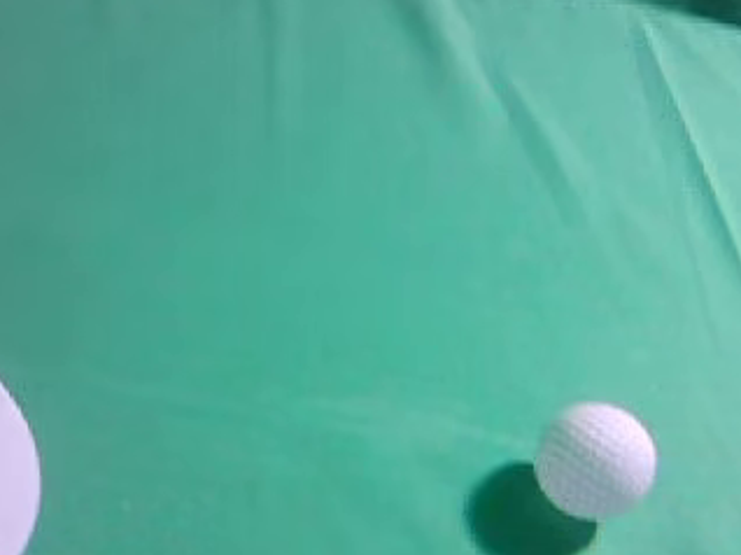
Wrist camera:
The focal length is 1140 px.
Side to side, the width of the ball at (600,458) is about 0.039 metres.
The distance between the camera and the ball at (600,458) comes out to 0.377 metres.
